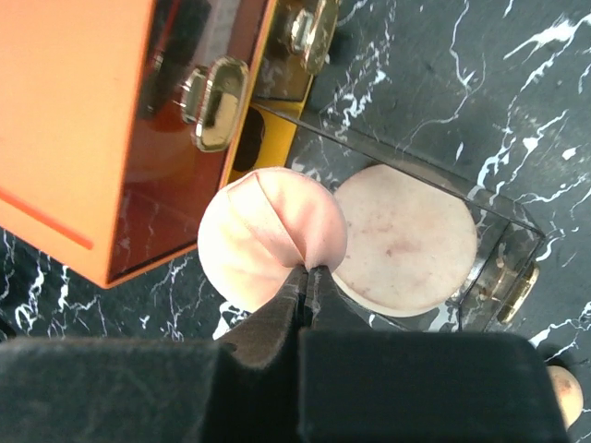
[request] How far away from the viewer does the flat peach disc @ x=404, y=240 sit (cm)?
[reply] 22.0 cm
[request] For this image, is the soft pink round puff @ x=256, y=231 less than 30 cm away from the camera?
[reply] Yes
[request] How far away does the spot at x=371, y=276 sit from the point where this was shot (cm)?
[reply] 21.2 cm
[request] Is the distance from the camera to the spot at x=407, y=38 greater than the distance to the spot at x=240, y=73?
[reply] Yes
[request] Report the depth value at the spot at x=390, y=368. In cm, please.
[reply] 3.1 cm
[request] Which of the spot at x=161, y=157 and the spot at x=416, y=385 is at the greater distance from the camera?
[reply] The spot at x=161, y=157
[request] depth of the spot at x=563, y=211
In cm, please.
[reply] 21.9 cm
